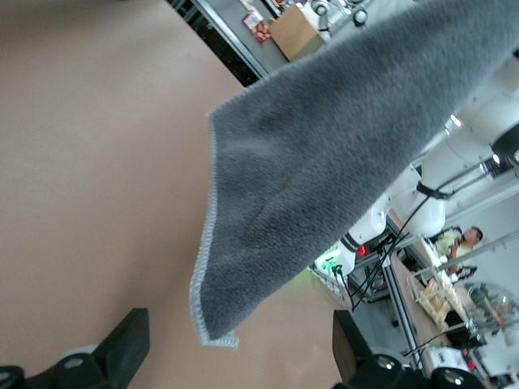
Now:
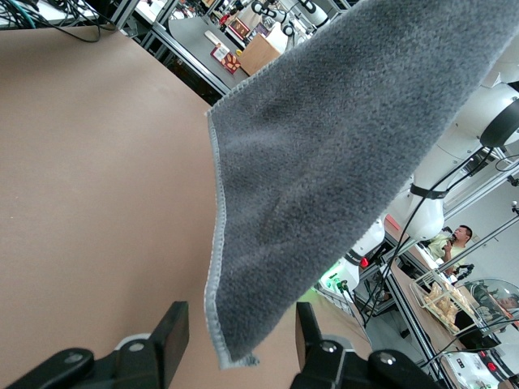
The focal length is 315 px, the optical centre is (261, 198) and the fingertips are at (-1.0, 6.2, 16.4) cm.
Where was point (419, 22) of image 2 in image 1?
[400, 61]
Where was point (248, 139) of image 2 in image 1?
[243, 146]
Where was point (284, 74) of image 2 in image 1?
[281, 89]
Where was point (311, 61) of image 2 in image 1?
[305, 81]
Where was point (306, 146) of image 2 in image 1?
[292, 160]
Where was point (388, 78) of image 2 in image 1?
[367, 111]
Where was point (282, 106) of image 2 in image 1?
[276, 119]
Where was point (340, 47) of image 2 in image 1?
[331, 73]
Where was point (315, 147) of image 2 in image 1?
[299, 163]
